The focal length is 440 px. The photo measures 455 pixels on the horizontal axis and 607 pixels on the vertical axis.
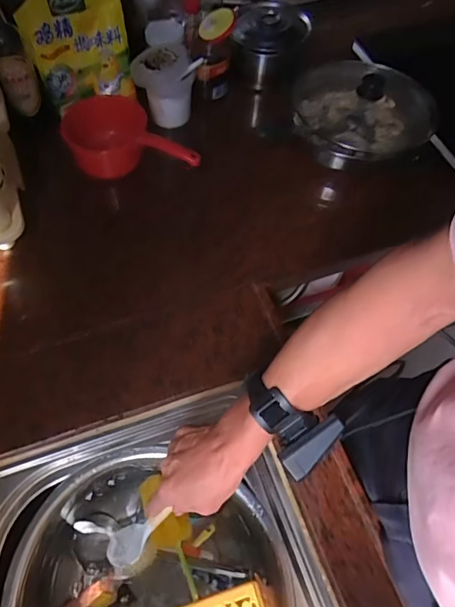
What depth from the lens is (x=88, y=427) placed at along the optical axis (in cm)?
56.5

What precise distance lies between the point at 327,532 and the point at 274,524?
0.060 metres

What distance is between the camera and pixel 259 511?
55.6 cm

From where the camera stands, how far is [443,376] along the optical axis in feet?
1.418

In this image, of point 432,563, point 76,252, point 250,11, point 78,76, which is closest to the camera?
point 432,563

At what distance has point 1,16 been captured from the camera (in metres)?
0.675

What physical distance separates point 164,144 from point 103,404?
41.2 cm

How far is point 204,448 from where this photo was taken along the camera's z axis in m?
0.464

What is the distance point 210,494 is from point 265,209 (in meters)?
0.471

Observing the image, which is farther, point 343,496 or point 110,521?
point 110,521

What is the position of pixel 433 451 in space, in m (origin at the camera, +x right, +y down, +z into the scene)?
(0.159, 0.115, 0.364)

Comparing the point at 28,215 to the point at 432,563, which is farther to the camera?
the point at 28,215

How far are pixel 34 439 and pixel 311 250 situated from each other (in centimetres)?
47.8

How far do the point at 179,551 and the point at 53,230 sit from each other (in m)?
0.510

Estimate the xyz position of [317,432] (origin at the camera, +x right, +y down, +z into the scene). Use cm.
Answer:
(8.3, 12.1, 42.9)

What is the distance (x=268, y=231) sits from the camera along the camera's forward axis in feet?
2.355

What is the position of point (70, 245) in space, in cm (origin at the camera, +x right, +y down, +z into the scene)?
(-25.8, -9.5, 70.3)

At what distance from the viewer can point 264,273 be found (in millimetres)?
685

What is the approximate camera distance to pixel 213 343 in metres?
0.616

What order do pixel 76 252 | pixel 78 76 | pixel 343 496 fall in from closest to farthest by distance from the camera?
pixel 343 496 → pixel 76 252 → pixel 78 76

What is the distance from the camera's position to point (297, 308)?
39.97 inches

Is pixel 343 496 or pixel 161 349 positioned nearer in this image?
pixel 343 496

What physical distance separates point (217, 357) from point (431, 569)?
1.100 feet
